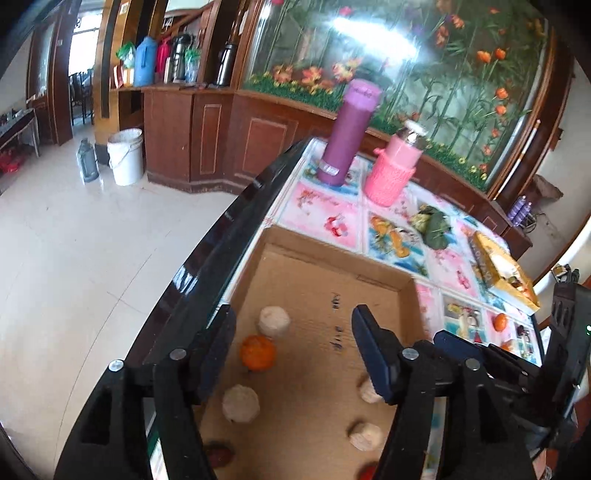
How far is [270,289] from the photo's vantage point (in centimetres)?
24.7

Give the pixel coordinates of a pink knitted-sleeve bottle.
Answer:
(393, 168)

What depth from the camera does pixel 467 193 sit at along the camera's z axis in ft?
3.738

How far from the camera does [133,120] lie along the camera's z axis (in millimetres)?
1288

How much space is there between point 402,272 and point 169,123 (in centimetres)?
146.1

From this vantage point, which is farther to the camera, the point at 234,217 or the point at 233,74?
the point at 233,74

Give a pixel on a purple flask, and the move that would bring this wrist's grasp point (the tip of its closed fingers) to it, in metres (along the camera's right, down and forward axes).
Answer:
(349, 131), offset (0.100, -0.248, 0.237)

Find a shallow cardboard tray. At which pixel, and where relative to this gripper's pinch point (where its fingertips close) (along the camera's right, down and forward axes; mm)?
(404, 286), offset (151, 17, 151)

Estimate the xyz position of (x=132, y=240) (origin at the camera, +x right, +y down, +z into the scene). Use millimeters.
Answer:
(-938, -47, 1074)

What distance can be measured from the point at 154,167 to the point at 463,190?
6.935 ft

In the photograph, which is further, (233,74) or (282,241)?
(233,74)

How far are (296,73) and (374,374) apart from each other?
4.501 ft

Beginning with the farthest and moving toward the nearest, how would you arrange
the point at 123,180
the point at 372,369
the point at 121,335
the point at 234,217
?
the point at 123,180, the point at 121,335, the point at 234,217, the point at 372,369

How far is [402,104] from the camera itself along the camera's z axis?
100.5cm

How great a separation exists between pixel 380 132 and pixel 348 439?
135.3cm

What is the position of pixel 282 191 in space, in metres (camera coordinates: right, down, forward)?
(-0.020, -0.096, 0.374)

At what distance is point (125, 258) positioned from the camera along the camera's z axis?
98.6 cm

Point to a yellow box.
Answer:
(502, 271)

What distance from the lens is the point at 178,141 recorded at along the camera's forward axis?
117.0cm

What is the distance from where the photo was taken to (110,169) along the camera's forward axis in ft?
4.669

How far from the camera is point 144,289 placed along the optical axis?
3.022ft
